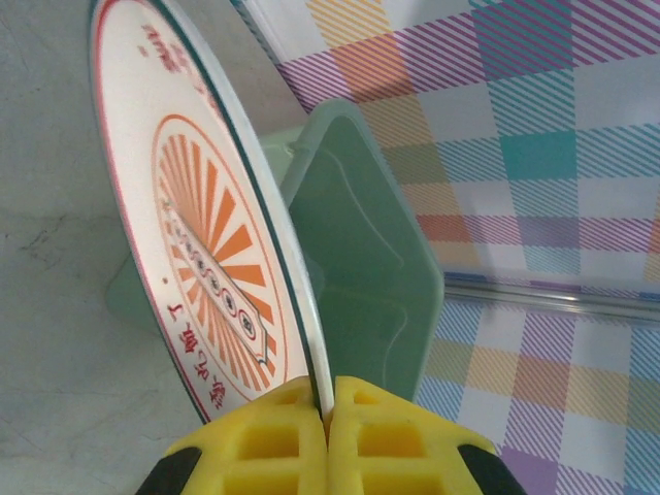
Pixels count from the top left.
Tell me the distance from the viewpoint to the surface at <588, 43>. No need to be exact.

Its depth is about 0.39 m.

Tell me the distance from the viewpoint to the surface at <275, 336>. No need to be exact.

Its depth is about 0.13 m.

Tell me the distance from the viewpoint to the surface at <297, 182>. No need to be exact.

Its depth is about 0.30 m.

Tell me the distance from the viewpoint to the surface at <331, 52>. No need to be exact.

Its depth is about 0.51 m.

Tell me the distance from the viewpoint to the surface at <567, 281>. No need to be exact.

Its depth is about 0.76 m.

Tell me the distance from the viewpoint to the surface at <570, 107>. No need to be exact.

Its depth is about 0.46 m.

